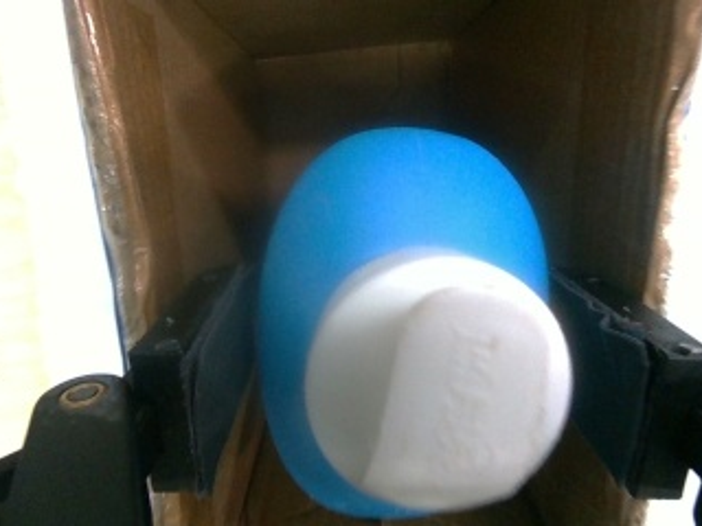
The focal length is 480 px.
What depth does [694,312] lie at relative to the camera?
0.855 ft

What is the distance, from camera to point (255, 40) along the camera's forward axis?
0.184 meters

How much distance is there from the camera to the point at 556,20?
11.7 cm

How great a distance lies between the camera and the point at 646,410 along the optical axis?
0.068 meters

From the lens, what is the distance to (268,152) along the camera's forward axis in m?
0.235

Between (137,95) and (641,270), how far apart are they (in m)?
0.094

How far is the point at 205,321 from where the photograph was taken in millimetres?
75

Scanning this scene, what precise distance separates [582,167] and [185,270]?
0.289ft

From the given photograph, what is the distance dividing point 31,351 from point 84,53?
0.262 m

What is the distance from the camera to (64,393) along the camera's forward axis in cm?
6.5

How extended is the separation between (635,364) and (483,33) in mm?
145

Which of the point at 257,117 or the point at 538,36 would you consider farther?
the point at 257,117

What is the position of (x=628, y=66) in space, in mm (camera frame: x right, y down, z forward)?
(52, -37, 89)

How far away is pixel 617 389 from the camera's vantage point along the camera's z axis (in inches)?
2.86

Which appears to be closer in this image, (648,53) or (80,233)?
(648,53)

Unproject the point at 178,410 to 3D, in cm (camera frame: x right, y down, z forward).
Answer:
(-2.4, 2.1, 6.7)

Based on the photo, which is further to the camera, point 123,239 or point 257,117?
point 257,117
